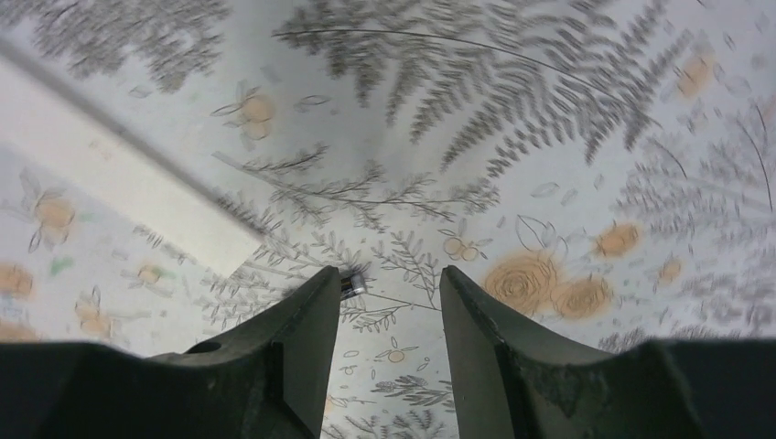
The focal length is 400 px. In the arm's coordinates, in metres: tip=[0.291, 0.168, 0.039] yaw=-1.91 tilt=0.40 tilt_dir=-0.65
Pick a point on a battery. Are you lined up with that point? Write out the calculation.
Battery: pixel (354, 285)
Where the gripper would land: (380, 226)
Offset right in the image ≈ -0.014 m
Offset up in the image ≈ -0.033 m
Image right, in the arm's axes = (cos(yaw), sin(yaw)) = (cos(-1.91), sin(-1.91)) = (-0.333, -0.943)
Image up, in the arm's axes = (-sin(yaw), cos(yaw)) = (0.943, -0.333)
Move = offset right × image right + offset up × image up = -0.014 × (-0.333, -0.943) + (-0.033) × (0.943, -0.333) = (-0.026, 0.024) m
New position = tip + move = (0.291, 0.168) + (-0.026, 0.024) = (0.265, 0.192) m
Distance to move = √((-0.026)² + 0.024²) = 0.035 m
Lined up (within 0.02 m)? 0.035 ≥ 0.02, so no
